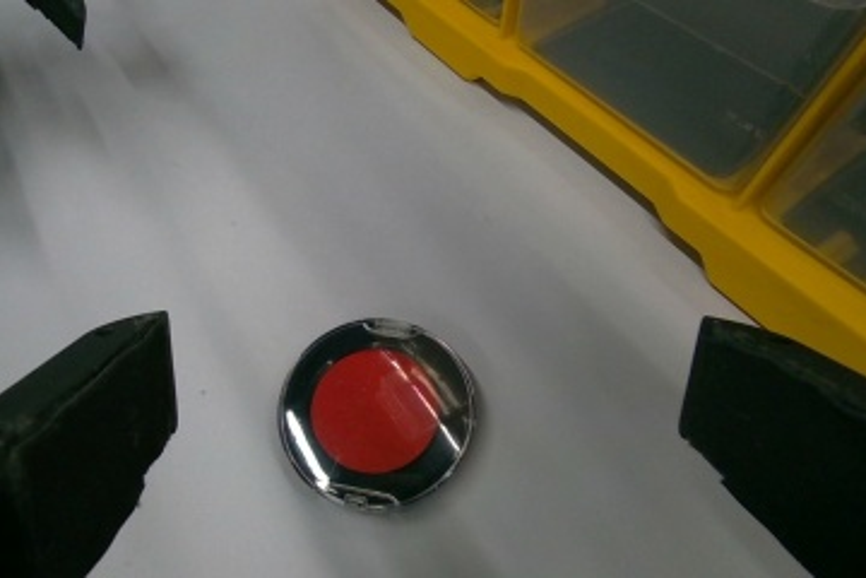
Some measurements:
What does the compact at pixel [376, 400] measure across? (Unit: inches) 2 inches
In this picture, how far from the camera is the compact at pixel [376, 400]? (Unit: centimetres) 17 centimetres
